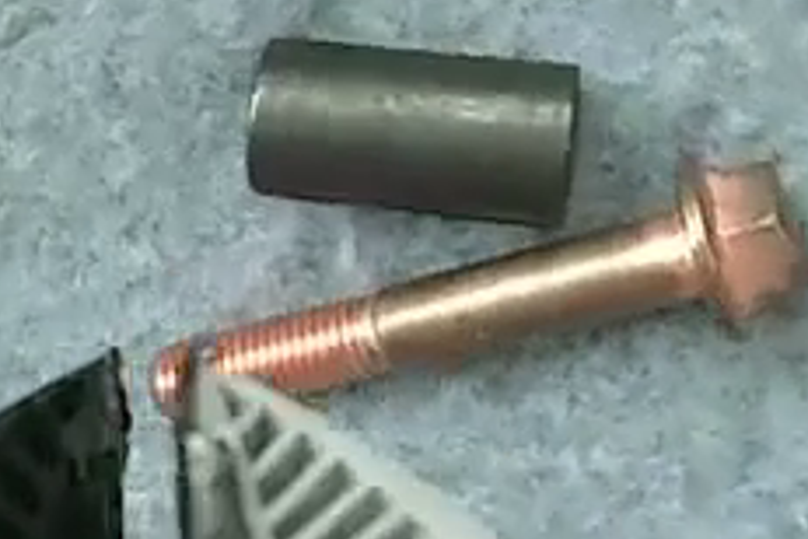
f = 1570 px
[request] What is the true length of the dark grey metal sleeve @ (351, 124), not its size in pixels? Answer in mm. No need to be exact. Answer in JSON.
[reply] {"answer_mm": 34}
